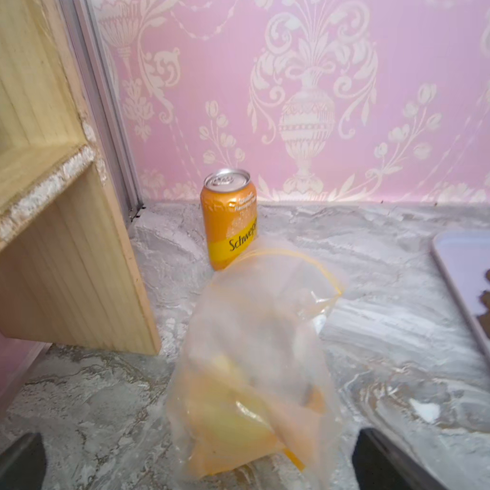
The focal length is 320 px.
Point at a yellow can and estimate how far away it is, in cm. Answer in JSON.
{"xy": [228, 191], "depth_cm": 34.5}
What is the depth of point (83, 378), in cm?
33.1
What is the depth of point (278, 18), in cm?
42.0
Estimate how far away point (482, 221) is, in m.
0.428
